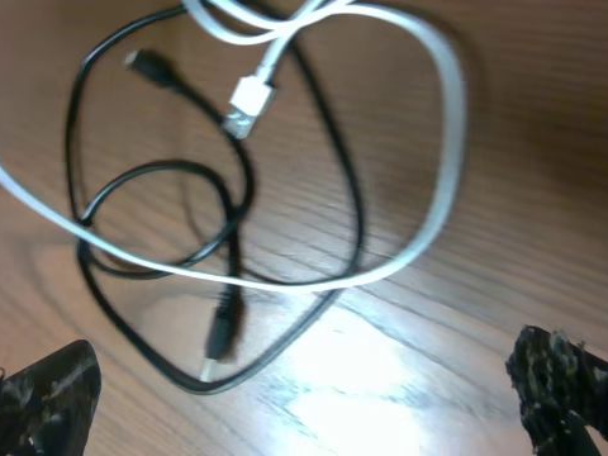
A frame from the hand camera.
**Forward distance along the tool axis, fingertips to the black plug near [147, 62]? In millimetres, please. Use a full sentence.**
The axial distance from the jaws to the black plug near [147, 62] is 150 mm.

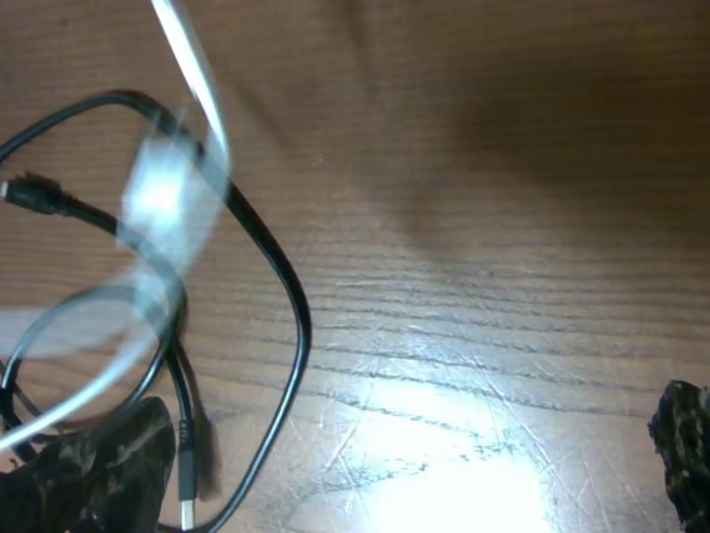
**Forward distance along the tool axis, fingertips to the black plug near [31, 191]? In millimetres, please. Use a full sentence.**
The axial distance from the jaws to the black plug near [31, 191] is 129 mm.

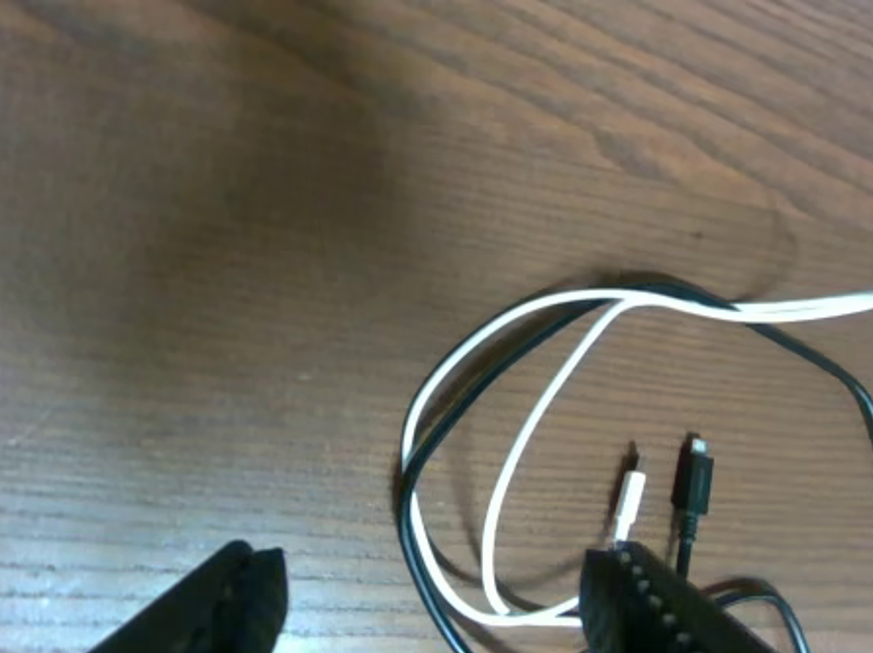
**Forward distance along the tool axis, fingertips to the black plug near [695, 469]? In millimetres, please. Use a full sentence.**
The axial distance from the jaws to the black plug near [695, 469] is 117 mm.

